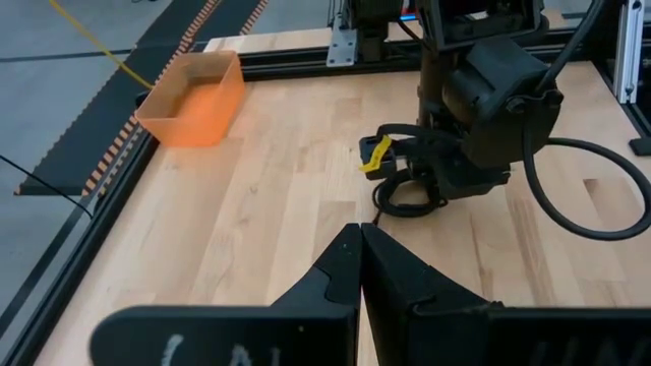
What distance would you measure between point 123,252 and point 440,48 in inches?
17.68

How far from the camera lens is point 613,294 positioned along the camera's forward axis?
12.66 inches

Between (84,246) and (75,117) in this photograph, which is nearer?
(84,246)

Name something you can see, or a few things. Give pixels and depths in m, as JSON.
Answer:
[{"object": "table", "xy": [431, 249], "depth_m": 0.378}]

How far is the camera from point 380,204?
410 millimetres

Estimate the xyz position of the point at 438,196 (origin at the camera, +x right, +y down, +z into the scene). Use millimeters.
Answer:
(135, 13, 400)

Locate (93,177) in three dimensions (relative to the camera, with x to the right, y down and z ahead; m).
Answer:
(-1.265, -0.046, 1.755)

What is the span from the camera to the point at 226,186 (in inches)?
19.03

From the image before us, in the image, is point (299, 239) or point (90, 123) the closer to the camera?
point (299, 239)

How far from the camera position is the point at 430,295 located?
0.061m

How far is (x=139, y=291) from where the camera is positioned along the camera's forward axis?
0.398 meters

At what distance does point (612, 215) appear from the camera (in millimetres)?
372

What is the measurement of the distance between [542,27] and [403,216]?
231 mm

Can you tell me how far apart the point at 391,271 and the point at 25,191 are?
2.393 metres

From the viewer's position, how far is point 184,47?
2.558 m

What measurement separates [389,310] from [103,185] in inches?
79.68

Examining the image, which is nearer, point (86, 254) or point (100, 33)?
point (86, 254)

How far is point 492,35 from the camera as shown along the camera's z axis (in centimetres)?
23.0
